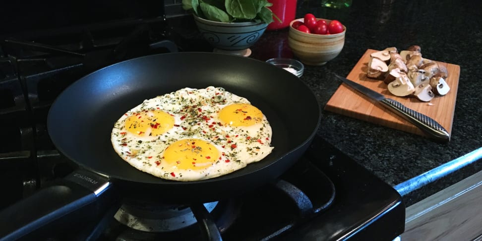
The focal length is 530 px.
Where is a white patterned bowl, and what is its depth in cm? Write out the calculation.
Location: (230, 34)
Edge pixels: (199, 31), (260, 36)
Size in pixels = sqrt((260 - 199)^2 + (36 - 31)^2) = 61 px
Physical size ≈ 9.6 cm
Depth = focal length * physical size / size in pixels = 530 * 9.6 / 61 = 83.4 cm
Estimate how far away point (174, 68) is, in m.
0.755
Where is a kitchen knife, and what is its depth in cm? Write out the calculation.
Location: (403, 112)
Edge pixels: (335, 75), (449, 138)
Size in pixels = sqrt((449 - 335)^2 + (138 - 75)^2) = 130 px
Physical size ≈ 16.8 cm
Depth = focal length * physical size / size in pixels = 530 * 16.8 / 130 = 68.5 cm
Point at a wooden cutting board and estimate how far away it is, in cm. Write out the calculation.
Location: (383, 114)
Edge pixels: (331, 96), (454, 104)
Size in pixels = sqrt((454 - 331)^2 + (104 - 96)^2) = 123 px
Physical size ≈ 17.0 cm
Depth = focal length * physical size / size in pixels = 530 * 17.0 / 123 = 73.3 cm
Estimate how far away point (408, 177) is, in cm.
60.4
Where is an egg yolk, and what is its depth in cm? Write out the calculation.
Location: (191, 154)
Edge pixels: (164, 155), (218, 153)
Size in pixels = sqrt((218 - 164)^2 + (155 - 153)^2) = 54 px
Physical size ≈ 6.2 cm
Depth = focal length * physical size / size in pixels = 530 * 6.2 / 54 = 60.9 cm
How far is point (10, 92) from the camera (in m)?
0.684
